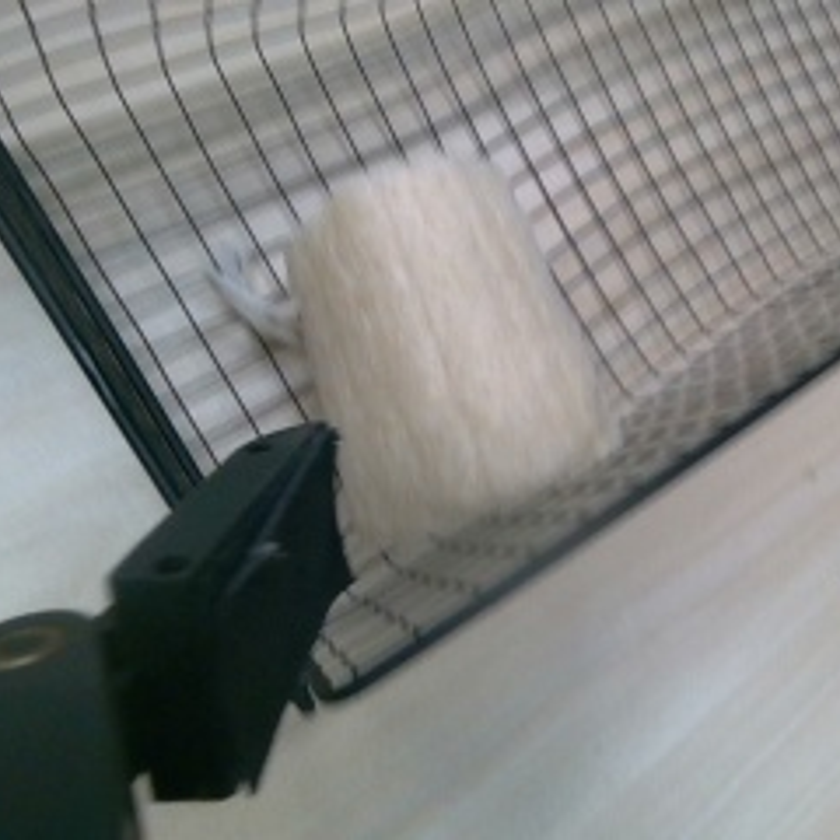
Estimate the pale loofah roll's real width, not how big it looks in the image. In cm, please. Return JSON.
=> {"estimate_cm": 5.7}
